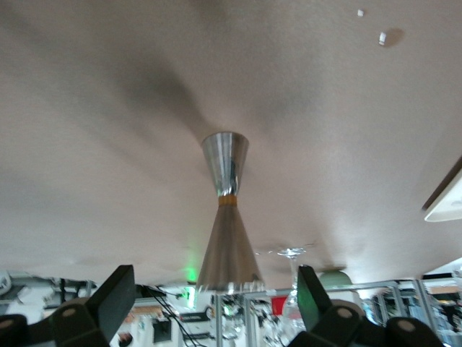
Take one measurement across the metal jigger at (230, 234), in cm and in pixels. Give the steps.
True span: about 11.8 cm
Edges: (230, 131), (230, 293)
Span in the image = 293 - 131 = 162 px
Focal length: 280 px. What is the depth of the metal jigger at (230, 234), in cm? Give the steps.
Distance = focal length * true span / span in the image = 280 * 11.8 / 162 = 20.4 cm
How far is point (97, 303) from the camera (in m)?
0.12
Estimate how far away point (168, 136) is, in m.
0.22
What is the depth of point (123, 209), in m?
0.36
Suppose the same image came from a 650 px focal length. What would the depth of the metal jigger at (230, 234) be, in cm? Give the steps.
Distance = focal length * true span / span in the image = 650 * 11.8 / 162 = 47.3 cm
